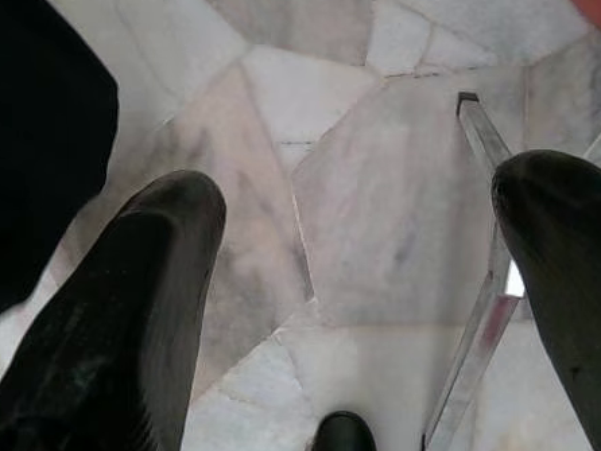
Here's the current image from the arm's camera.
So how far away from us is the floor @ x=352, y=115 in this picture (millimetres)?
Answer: 681
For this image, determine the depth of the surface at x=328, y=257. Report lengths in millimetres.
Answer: 667
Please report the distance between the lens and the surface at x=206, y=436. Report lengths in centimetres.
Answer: 66.0
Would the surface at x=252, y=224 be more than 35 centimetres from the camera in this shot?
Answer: yes
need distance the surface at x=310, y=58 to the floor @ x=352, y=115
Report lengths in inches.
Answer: 3.7
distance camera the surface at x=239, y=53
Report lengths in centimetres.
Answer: 71.1
